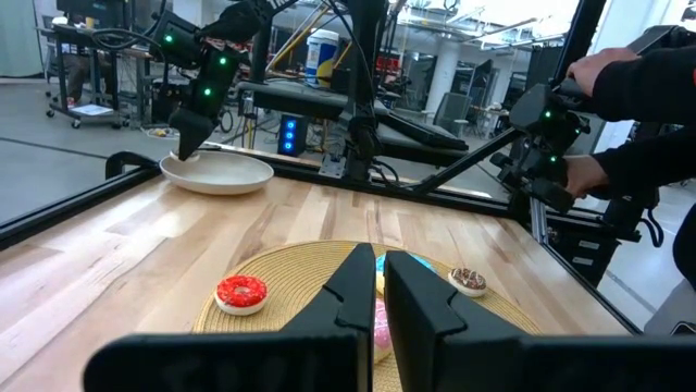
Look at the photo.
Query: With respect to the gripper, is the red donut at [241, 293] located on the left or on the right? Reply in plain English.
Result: That's left.
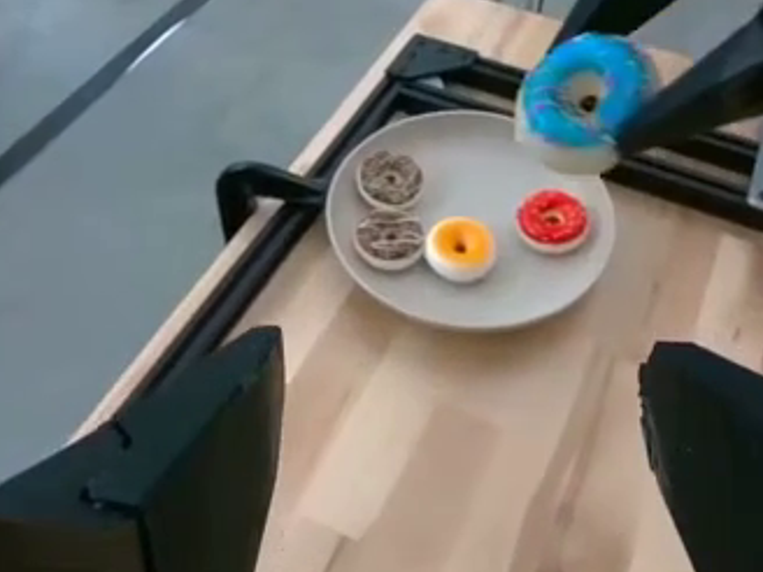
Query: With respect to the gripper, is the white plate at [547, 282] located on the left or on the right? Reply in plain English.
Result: That's right.
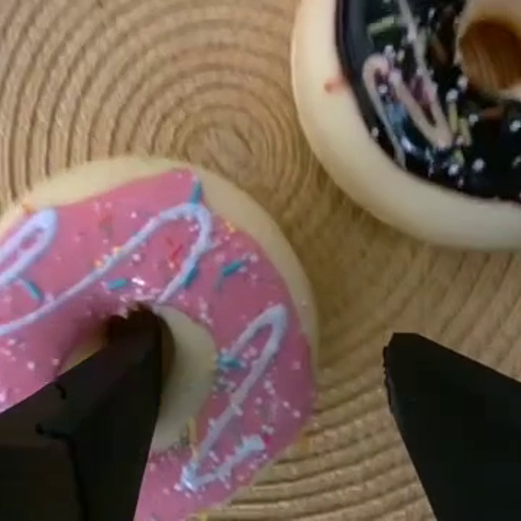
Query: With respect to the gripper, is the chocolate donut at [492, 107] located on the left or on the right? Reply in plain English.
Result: That's right.
